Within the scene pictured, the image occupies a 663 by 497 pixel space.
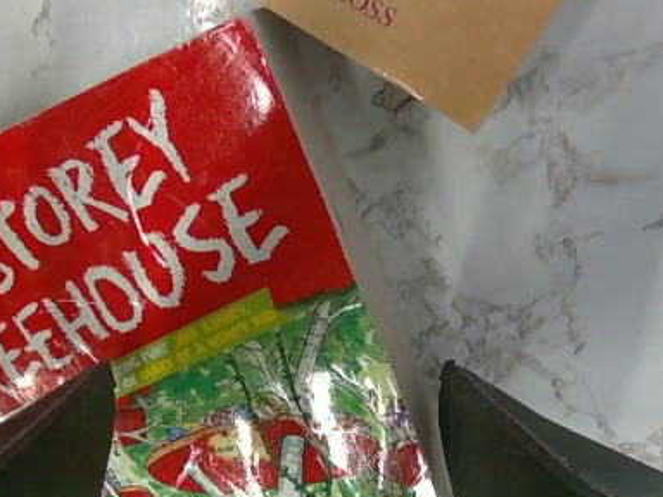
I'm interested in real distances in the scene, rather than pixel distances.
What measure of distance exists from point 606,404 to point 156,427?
0.333 ft

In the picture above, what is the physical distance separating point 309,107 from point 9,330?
87 mm

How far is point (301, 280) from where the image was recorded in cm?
13.1

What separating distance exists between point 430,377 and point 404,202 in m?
0.042

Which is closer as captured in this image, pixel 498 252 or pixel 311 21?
pixel 311 21

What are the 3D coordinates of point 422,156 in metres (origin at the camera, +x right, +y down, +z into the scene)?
(0.018, -0.018, 0.138)

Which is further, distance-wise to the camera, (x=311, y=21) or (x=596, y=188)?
(x=596, y=188)

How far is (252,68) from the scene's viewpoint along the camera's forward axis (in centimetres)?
11.7

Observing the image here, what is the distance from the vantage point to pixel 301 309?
133 mm

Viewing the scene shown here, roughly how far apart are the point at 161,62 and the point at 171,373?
6.7 cm

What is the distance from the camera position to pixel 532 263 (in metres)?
0.142

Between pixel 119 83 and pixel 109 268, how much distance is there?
0.039 meters

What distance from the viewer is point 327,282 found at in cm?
13.0

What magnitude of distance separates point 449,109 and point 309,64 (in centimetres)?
3.8

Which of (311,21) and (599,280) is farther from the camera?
(599,280)

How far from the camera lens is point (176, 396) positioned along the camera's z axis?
149mm

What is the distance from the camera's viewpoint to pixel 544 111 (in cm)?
13.1

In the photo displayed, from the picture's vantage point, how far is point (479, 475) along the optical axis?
118 mm

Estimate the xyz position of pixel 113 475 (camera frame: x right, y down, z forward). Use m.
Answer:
(-0.055, 0.057, 0.162)

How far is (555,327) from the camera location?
14.6 centimetres

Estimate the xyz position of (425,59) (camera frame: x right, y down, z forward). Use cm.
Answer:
(1.5, -3.0, 10.9)
